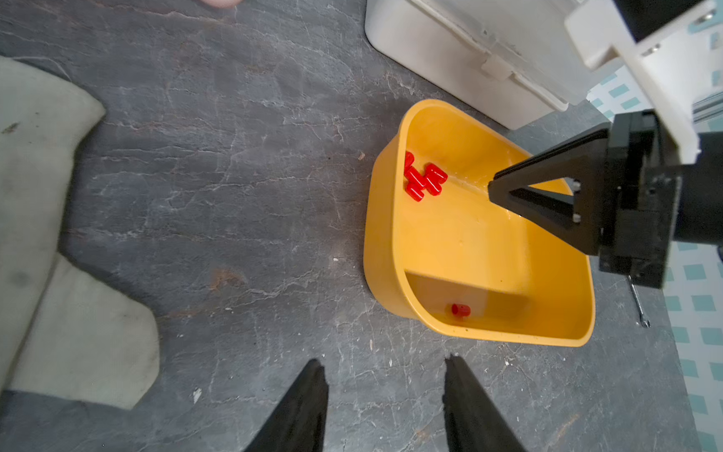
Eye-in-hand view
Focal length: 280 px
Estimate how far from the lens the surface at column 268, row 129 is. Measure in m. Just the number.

0.212

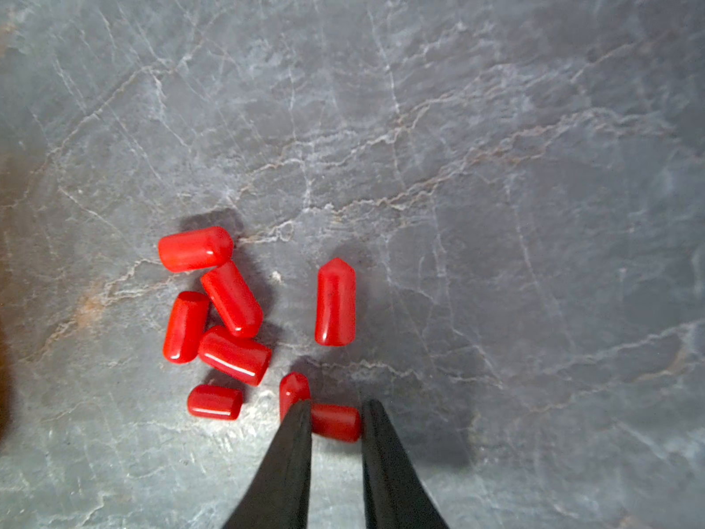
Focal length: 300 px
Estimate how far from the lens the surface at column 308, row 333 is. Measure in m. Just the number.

0.101

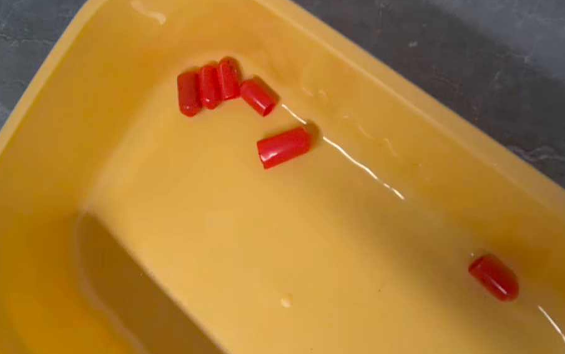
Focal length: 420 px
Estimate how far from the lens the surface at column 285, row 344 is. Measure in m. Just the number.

0.188

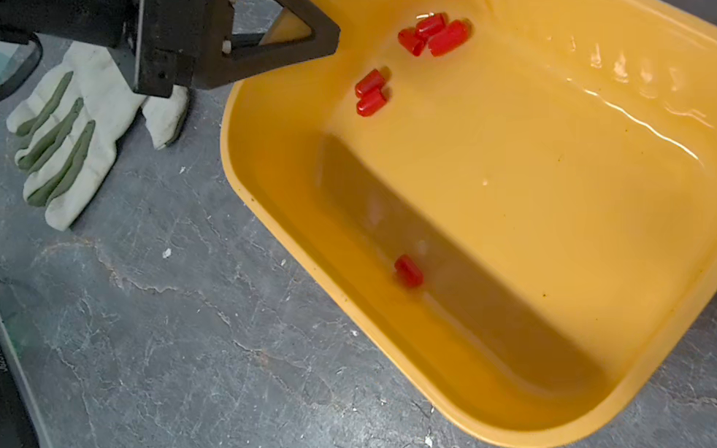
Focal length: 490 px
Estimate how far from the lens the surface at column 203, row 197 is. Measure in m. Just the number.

0.390

